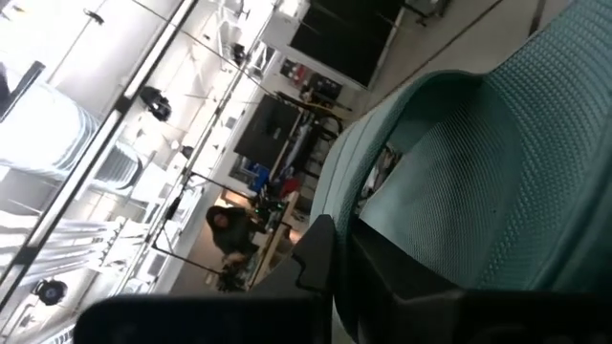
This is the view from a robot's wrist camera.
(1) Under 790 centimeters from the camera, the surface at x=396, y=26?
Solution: Yes.
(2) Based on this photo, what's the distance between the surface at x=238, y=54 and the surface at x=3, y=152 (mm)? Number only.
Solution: 3759
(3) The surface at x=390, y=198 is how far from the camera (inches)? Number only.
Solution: 6.5
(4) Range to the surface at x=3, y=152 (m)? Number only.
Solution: 1.851
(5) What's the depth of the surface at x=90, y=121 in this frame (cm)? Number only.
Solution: 249.9
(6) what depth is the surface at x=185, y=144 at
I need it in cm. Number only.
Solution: 462.0
